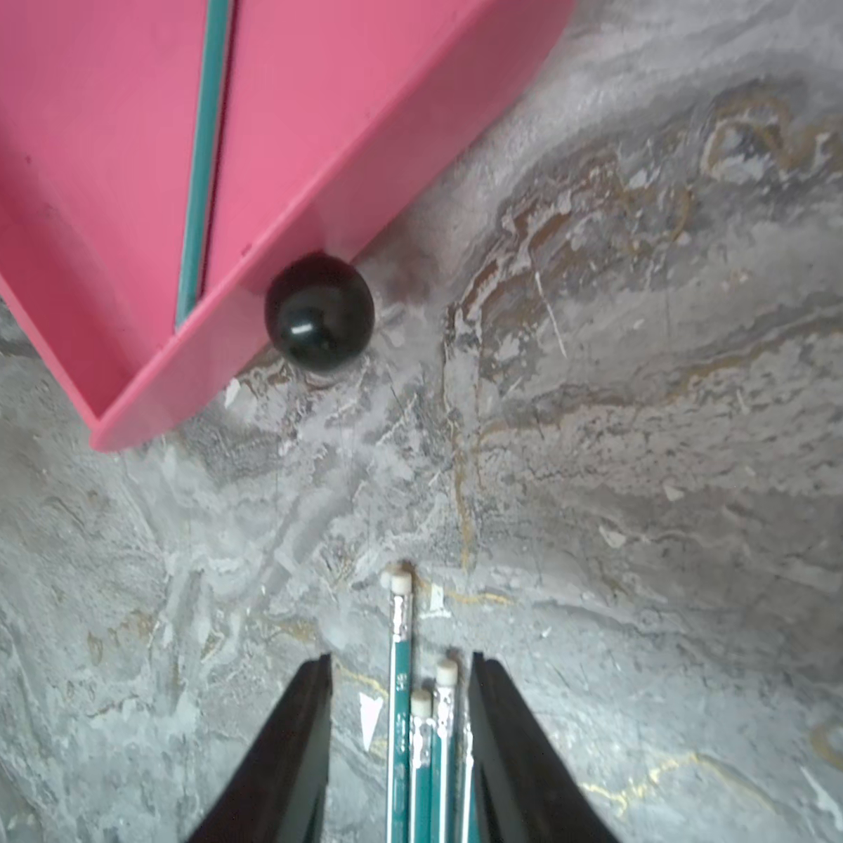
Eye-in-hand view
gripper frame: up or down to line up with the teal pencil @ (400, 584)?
down
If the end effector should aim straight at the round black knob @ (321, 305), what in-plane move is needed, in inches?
left by 0.9 inches and up by 2.2 inches
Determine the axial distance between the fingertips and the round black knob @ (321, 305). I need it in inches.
approximately 2.3 inches
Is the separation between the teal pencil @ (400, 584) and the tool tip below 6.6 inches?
yep
